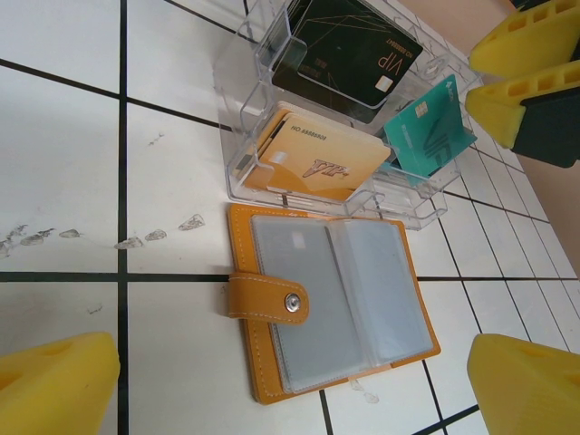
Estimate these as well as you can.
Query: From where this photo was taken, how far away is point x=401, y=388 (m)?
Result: 0.23 m
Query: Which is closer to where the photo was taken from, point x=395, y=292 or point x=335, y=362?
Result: point x=335, y=362
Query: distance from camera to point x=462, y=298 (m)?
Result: 0.32 m
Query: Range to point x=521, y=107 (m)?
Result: 0.19 m
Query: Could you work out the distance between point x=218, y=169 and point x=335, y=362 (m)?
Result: 0.13 m
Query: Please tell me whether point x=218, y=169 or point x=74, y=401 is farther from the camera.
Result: point x=218, y=169
